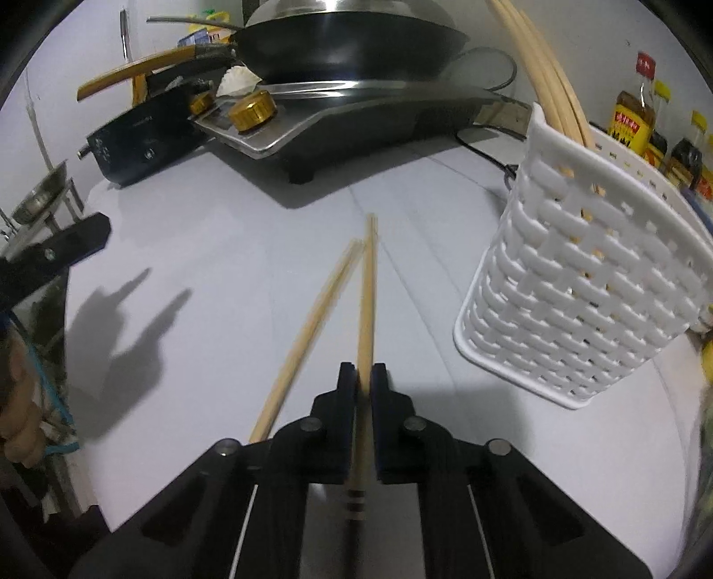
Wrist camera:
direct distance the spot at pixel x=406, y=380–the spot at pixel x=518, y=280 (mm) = 73
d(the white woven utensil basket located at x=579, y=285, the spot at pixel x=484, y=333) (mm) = 54
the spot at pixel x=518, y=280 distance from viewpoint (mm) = 86
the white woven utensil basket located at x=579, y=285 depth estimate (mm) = 70
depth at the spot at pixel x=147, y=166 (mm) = 303
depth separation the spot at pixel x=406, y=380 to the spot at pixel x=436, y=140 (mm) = 199
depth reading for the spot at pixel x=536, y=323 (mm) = 92
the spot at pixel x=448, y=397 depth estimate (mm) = 125
